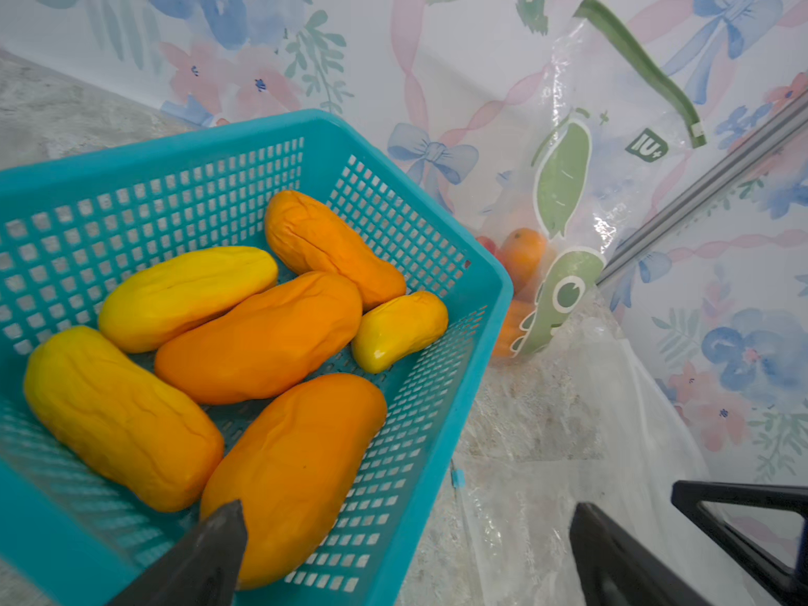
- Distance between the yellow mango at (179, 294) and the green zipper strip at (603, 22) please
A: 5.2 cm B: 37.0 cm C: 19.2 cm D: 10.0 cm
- B
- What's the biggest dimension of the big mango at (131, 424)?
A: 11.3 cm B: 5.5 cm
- A
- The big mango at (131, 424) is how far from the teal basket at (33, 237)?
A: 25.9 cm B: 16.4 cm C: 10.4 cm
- C
